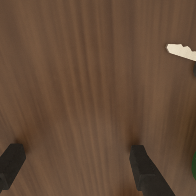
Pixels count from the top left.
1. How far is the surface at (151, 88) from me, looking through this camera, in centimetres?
The camera is 9.4 centimetres from the surface at (151, 88).
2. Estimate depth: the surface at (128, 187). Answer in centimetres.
About 13.6 centimetres.
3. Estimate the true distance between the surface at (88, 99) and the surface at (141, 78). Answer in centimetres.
They're about 3.7 centimetres apart.
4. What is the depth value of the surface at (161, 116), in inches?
Close to 4.1 inches.
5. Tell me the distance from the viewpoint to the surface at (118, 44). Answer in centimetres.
8.2 centimetres.
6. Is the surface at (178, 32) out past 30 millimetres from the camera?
Yes.
